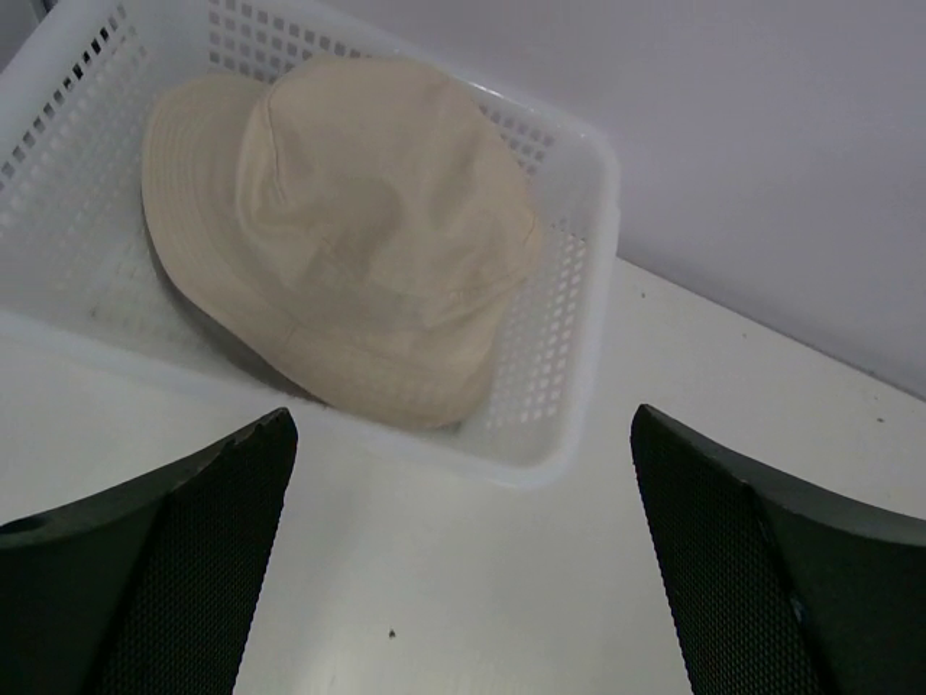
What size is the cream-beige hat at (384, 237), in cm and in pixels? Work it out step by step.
Actual size ≈ 23.9 cm
Edges: (143, 148), (520, 287)
Size in pixels = √((520 − 143)² + (287 − 148)²) = 402 px
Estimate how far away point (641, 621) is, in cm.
40.7
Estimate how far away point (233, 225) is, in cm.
29.1
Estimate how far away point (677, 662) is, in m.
0.406
